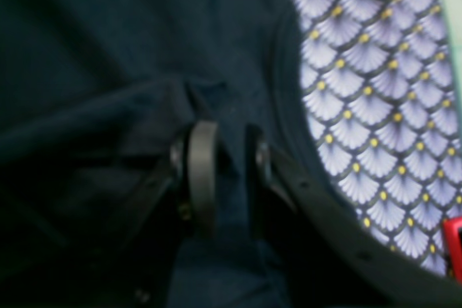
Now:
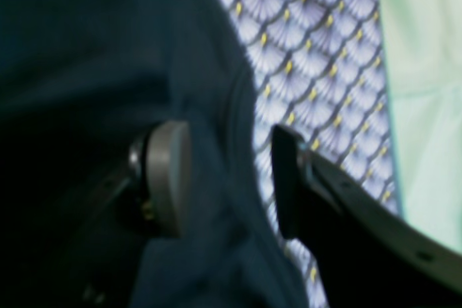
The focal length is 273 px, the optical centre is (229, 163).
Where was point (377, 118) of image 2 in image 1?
[438, 68]
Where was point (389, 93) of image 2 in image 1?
[450, 43]
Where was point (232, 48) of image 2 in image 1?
out of view
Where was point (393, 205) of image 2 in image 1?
[459, 165]
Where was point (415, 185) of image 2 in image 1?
out of view
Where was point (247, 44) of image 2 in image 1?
out of view
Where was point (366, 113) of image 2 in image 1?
[424, 62]
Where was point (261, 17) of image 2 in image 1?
out of view
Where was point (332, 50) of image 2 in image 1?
out of view
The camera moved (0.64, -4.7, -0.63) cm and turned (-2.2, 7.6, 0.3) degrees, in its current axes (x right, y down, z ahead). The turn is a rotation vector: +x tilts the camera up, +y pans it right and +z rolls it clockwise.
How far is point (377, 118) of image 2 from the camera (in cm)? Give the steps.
Same point in image 1: (438, 68)
Lens distortion: small
With the camera's turn undone = (438, 68) rotated by (2.2, -7.6, -0.3) degrees = (387, 64)
Parallax in y = 64 - 118 = -54 px
Pixels from centre = 64 - 163 = -99 px
Depth = (focal length * move down - pixels from centre * move ahead) / parallax = (273 * (-4.7) - (-99) * (-0.63)) / (-54) = (-1283.1 - 62.37) / (-54) = -1345.47 / (-54) = 24.9 cm
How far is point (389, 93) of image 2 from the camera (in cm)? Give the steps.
Same point in image 1: (450, 43)
Lens distortion: small
With the camera's turn undone = (450, 43) rotated by (2.2, -7.6, -0.3) degrees = (398, 41)
Parallax in y = 41 - 93 = -52 px
Pixels from centre = 41 - 163 = -122 px
Depth = (focal length * move down - pixels from centre * move ahead) / parallax = (273 * (-4.7) - (-122) * (-0.63)) / (-52) = (-1283.1 - 76.86) / (-52) = -1359.96 / (-52) = 26.2 cm
